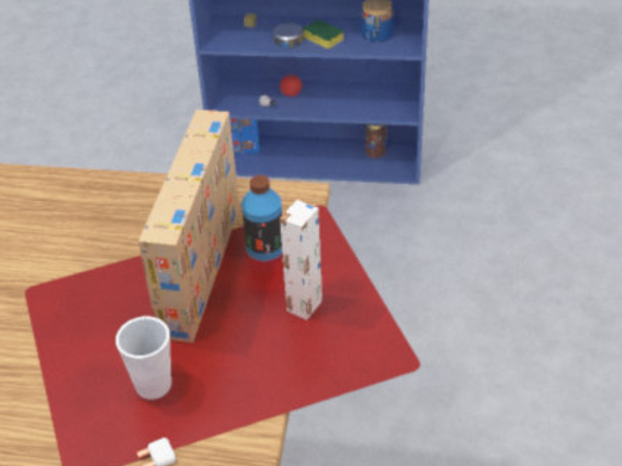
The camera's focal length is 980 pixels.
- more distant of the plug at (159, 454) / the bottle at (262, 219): the bottle
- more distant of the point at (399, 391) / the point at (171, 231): the point at (399, 391)
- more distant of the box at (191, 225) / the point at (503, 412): the point at (503, 412)
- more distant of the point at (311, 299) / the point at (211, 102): the point at (211, 102)
